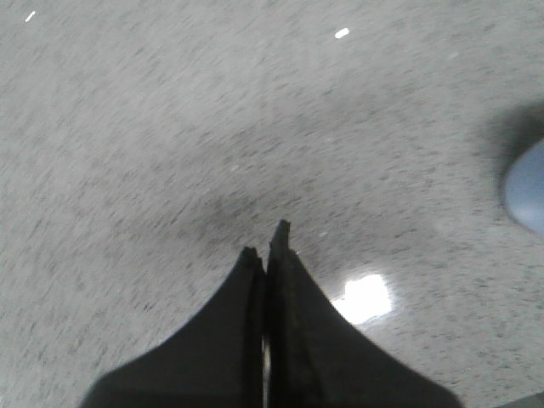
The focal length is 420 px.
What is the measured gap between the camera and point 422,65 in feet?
1.007

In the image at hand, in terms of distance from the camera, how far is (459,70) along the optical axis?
306mm

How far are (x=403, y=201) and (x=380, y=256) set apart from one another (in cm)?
4.2

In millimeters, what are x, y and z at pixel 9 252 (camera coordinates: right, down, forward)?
(-184, 47, 294)

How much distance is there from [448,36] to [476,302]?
0.625ft

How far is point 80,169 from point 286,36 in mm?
180

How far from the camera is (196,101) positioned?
0.307 metres

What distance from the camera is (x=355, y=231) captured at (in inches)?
11.43

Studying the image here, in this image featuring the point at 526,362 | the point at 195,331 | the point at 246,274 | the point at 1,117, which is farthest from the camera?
the point at 1,117

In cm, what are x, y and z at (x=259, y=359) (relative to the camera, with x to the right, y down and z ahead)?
(-0.3, 3.7, 9.0)

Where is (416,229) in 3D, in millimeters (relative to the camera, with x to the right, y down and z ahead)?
(99, 31, 290)

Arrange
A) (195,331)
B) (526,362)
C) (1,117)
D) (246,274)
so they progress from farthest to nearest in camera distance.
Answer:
(1,117)
(526,362)
(246,274)
(195,331)

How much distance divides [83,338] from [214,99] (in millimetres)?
188

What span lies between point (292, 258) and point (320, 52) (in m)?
0.233

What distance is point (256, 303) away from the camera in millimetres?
99

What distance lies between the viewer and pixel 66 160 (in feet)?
0.992

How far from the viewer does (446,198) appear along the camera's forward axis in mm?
292

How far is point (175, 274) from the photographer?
0.947 feet

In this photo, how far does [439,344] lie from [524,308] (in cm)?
6.2

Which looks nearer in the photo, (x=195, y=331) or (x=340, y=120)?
(x=195, y=331)

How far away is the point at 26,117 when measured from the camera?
0.308 m

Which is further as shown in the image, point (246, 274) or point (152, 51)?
point (152, 51)
